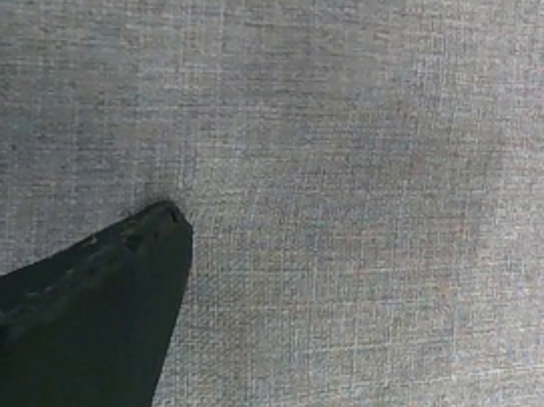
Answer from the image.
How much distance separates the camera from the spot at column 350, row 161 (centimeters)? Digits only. 16.6
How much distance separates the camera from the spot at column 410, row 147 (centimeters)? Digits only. 16.9
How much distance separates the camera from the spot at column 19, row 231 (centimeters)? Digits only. 15.2
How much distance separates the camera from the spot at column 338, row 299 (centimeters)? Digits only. 17.2
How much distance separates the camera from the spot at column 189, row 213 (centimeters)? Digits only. 16.0
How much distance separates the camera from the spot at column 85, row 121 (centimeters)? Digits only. 15.1
